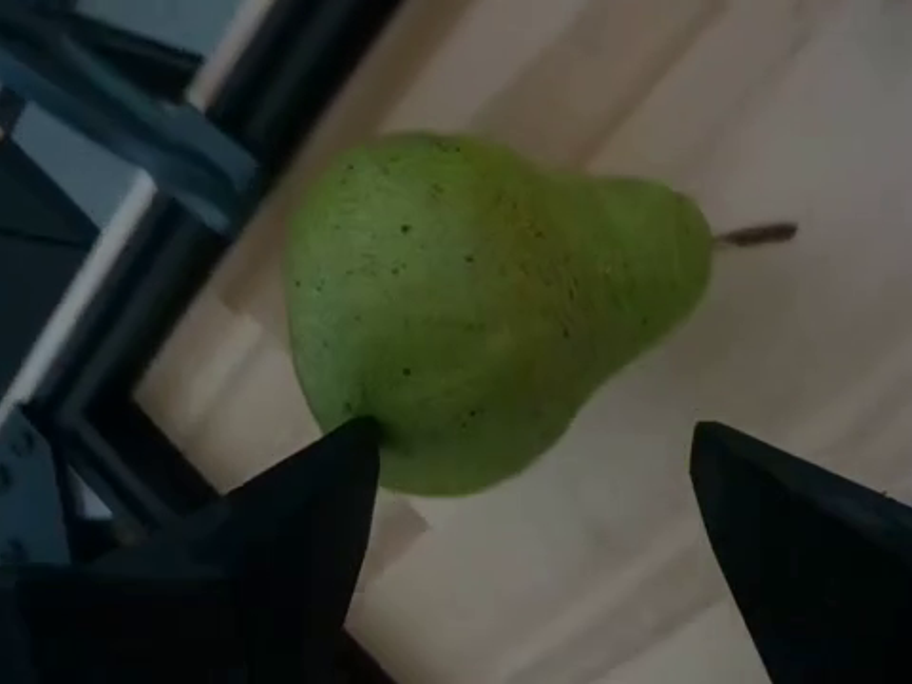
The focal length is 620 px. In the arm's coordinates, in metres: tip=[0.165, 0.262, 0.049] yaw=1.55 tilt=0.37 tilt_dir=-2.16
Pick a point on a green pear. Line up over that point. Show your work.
Green pear: at (477, 306)
Where the gripper would land: (553, 448)
Error right in the picture ≈ -0.011 m
Error up in the picture ≈ 0.027 m
Picture right, in the arm's axes = (cos(yaw), sin(yaw)) = (cos(1.55), sin(1.55)) = (0.021, 1.000)
Picture up, in the arm's axes = (-sin(yaw), cos(yaw)) = (-1.000, 0.021)
Move = error right · picture right + error up · picture up = -0.011 · (0.021, 1.000) + 0.027 · (-1.000, 0.021) = (-0.027, -0.010) m
Target = tip + move = (0.165, 0.262) + (-0.027, -0.010) = (0.138, 0.252) m
Length of the move = √((-0.027)² + (-0.010)²) = 0.029 m
Lined up before the move (within 0.02 m)? 0.029 ≥ 0.02, so no
